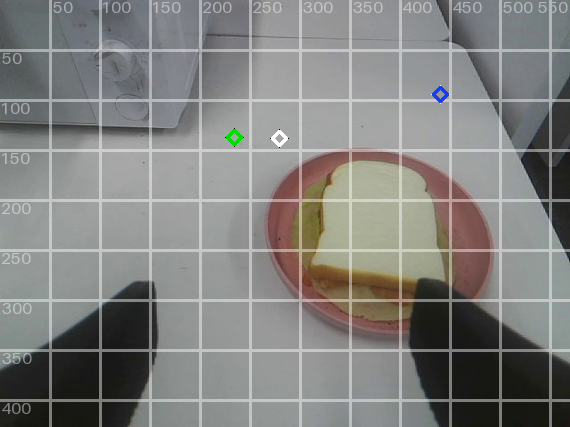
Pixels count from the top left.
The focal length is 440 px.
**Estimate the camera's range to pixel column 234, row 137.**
53.3 cm

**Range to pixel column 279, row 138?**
53.3 cm

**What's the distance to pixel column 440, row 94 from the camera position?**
60.3 cm

